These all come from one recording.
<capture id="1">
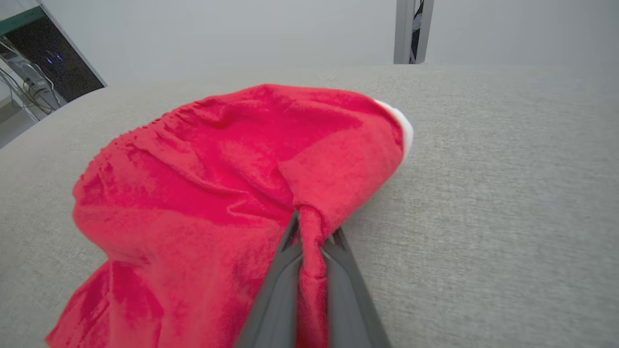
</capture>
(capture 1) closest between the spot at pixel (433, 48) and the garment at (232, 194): the garment at (232, 194)
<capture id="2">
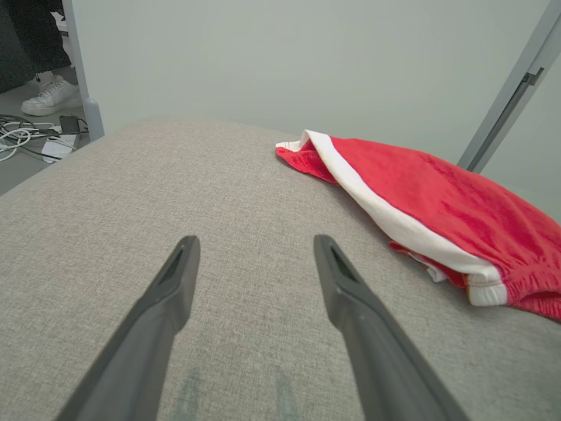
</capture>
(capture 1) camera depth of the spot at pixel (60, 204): 0.193 metres
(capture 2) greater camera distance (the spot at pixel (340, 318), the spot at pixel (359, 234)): the spot at pixel (359, 234)
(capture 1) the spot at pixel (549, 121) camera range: 0.162 metres
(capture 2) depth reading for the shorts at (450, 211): 0.239 metres
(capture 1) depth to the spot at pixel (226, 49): 0.584 metres
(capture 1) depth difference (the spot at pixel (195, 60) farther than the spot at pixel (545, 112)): 0.466 metres
